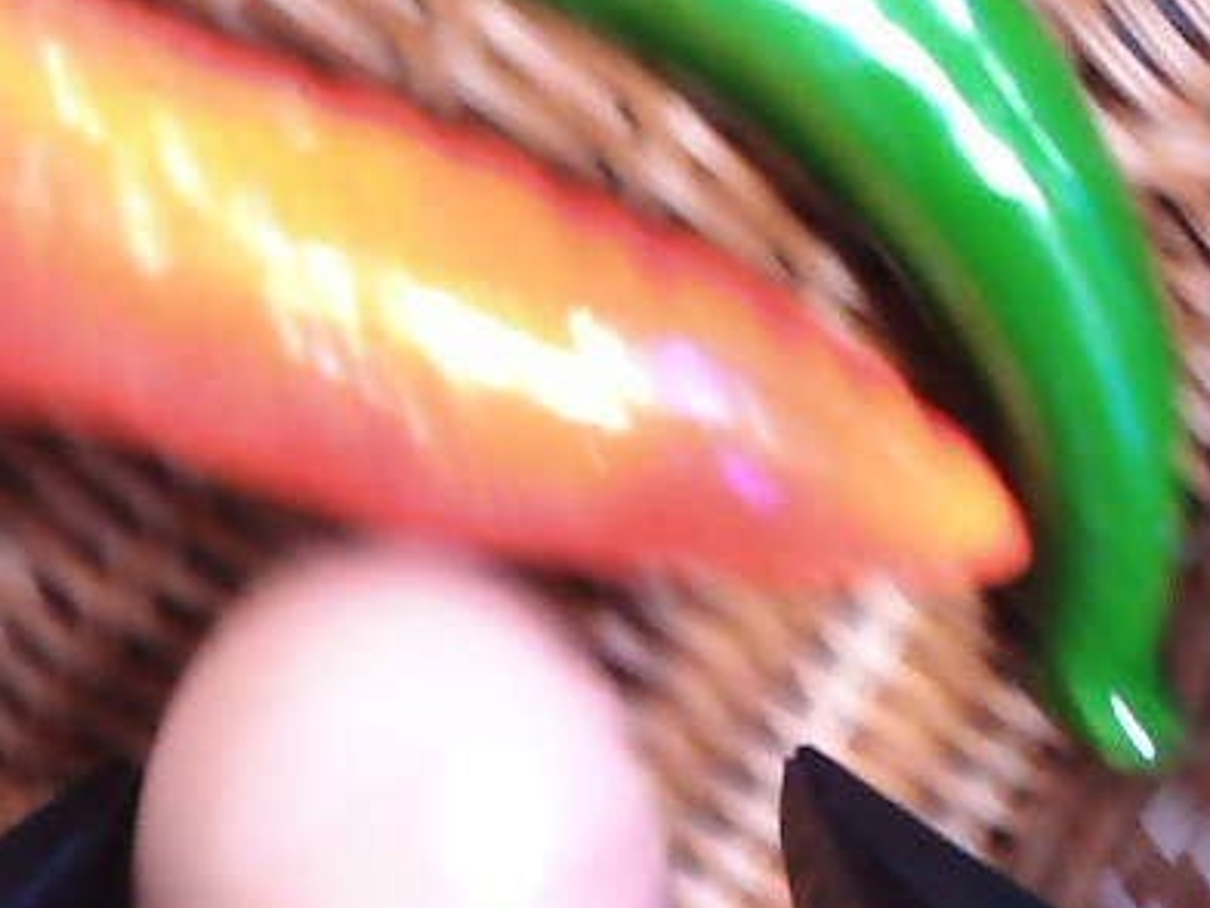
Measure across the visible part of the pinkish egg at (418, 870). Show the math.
Actual size ≈ 4.0 cm
Endpoints: (137, 870), (668, 870)
Size in the image = 668 - 137 = 531 px
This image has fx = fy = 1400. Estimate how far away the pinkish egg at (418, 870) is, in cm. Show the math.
Depth = focal length × actual size / size in the image = 1400 × 4.0 / 531 = 10.5 cm
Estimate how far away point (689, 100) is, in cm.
12.5
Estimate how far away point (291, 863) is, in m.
0.097
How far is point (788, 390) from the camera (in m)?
0.117
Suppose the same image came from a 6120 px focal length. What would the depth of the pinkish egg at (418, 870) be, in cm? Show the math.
Depth = focal length × actual size / size in the image = 6120 × 4.0 / 531 = 46.1 cm
